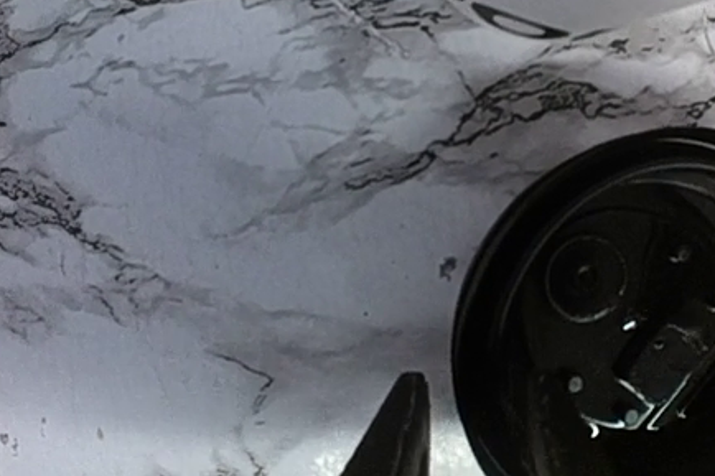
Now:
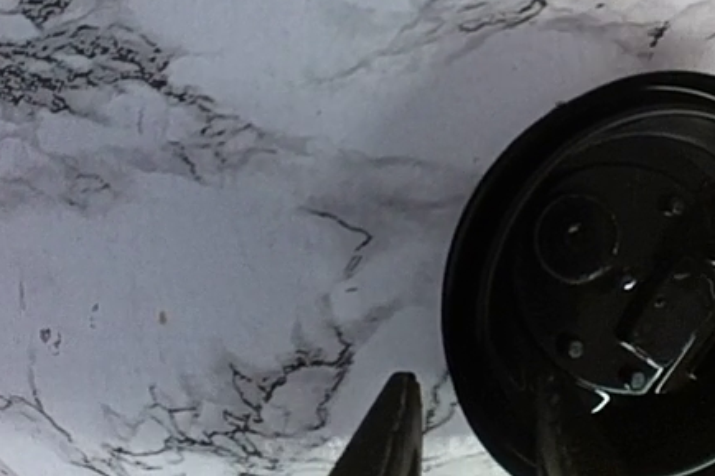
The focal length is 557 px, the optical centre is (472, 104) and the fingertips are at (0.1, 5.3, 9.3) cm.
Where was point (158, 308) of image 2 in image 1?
[96, 426]
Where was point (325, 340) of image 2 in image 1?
[240, 462]
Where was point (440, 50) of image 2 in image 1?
[327, 208]
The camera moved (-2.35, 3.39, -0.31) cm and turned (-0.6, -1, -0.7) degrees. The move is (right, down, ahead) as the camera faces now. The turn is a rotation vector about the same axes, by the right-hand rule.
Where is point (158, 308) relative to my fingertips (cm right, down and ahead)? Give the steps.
In image 1: (96, 426)
Lens distortion: too large to triangulate
Depth by eye ≈ 11.3 cm
Right of the camera ≈ -7.5 cm
Down from the camera ≈ 4.9 cm
Offset = (right, down, depth) - fingertips = (-7.5, 4.9, 11.3) - (0.1, 5.3, 9.3) = (-7.6, -0.4, 2.0) cm
Would closing now pinch that exact spot? no
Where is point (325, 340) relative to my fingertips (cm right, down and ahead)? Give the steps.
In image 1: (240, 462)
Lens distortion: too large to triangulate
Depth by eye ≈ 11.6 cm
Right of the camera ≈ -3.3 cm
Down from the camera ≈ 5.3 cm
Offset = (right, down, depth) - fingertips = (-3.3, 5.3, 11.6) - (0.1, 5.3, 9.3) = (-3.4, 0.0, 2.3) cm
Would closing now pinch that exact spot? no
